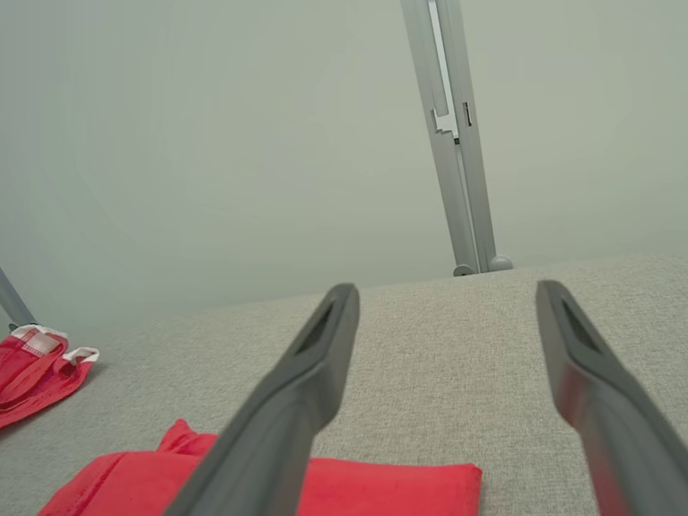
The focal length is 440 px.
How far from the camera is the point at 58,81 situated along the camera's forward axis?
0.837 metres

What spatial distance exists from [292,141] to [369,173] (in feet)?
0.442

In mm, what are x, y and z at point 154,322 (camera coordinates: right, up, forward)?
(-221, -77, 576)

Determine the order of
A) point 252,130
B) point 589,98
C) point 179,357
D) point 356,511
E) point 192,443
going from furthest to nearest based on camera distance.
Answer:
point 252,130 > point 589,98 > point 179,357 > point 192,443 > point 356,511

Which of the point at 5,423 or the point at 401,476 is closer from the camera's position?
the point at 401,476

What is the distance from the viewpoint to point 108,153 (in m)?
0.870

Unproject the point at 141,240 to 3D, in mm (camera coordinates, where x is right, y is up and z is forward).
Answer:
(-384, 33, 939)

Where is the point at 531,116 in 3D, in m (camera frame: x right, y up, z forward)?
(0.280, 0.214, 0.626)

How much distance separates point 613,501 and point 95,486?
0.907 ft

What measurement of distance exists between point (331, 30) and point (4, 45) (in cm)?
58.2

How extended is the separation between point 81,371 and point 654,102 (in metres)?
0.772

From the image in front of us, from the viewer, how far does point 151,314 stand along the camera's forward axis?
3.340 ft

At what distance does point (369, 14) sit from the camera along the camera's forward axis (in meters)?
0.635

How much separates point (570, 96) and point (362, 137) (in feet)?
1.054

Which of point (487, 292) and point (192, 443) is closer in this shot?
point (192, 443)

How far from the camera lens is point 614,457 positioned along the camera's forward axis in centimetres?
5.9

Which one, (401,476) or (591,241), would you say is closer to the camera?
(401,476)

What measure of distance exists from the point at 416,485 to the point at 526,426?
79 millimetres

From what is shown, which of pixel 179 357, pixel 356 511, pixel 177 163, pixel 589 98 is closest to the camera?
pixel 356 511

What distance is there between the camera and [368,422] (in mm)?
293

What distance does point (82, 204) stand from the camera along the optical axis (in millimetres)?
941

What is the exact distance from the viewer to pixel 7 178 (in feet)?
3.172

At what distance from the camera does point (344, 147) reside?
730 mm
